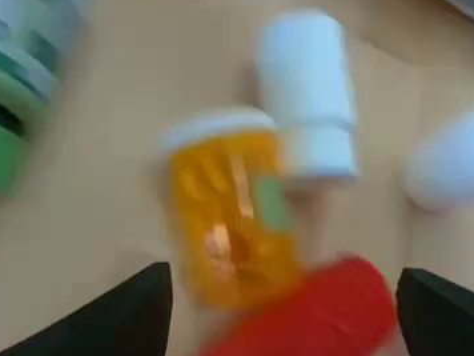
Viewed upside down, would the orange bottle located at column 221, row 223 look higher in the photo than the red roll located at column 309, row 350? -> no
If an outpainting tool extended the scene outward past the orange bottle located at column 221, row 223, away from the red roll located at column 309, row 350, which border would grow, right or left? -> left
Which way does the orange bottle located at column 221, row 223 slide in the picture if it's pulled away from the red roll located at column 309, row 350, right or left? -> left
